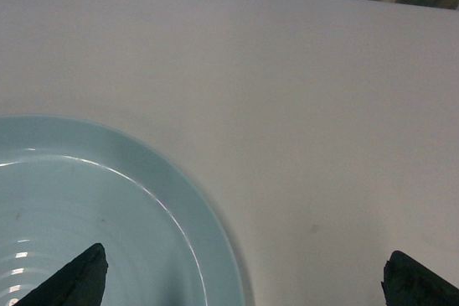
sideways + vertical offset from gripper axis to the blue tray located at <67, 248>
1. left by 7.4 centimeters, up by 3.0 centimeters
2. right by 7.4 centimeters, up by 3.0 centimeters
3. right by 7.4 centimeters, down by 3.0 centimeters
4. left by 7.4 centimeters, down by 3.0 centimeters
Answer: 4
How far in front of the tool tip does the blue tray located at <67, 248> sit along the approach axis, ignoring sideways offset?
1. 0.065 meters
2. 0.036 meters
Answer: 2
